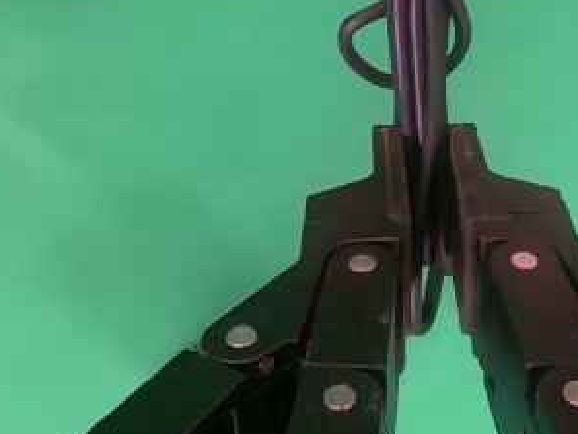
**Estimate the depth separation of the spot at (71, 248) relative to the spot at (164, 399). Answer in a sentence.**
The spot at (71, 248) sits deeper in the scene than the spot at (164, 399), by 222 millimeters.

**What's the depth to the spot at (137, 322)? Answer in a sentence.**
Relative to the camera, the spot at (137, 322) sits at a depth of 338 millimeters.

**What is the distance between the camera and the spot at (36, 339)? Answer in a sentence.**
Along the camera's viewing axis, the spot at (36, 339) is 322 millimeters out.

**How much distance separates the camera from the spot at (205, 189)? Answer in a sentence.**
The spot at (205, 189) is at a depth of 331 millimeters.

